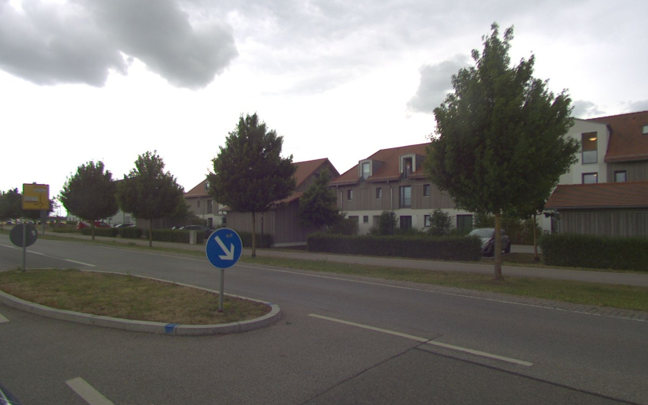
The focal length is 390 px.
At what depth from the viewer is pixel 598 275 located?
13223 millimetres

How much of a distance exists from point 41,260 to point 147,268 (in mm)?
5241

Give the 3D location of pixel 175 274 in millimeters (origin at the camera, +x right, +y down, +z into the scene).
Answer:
(-4148, 1968, 10644)

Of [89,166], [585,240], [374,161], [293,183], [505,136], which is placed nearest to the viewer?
[505,136]

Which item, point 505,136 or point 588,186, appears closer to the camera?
point 505,136

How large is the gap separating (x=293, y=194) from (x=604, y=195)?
14.1m

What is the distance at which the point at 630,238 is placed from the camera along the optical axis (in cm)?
1438

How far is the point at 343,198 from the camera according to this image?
43225mm

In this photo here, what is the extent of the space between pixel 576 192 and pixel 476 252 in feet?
17.8

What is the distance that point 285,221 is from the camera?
29284 millimetres

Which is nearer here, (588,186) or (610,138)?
(588,186)

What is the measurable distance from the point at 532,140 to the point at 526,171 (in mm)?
923

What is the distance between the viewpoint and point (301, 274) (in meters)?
11.9

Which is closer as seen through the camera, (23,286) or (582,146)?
(23,286)

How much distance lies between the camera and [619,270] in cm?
1464

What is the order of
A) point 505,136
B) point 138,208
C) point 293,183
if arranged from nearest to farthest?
point 505,136 → point 293,183 → point 138,208

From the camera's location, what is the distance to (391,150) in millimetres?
45433

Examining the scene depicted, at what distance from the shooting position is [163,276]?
10.4 meters

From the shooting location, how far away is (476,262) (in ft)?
59.3

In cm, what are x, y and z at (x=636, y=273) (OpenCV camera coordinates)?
(1068, 237, 1351)

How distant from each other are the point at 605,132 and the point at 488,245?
15450 millimetres

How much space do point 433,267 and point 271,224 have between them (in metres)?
15.0

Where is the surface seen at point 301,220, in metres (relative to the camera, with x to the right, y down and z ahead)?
(-1.68, 1.32, 28.53)
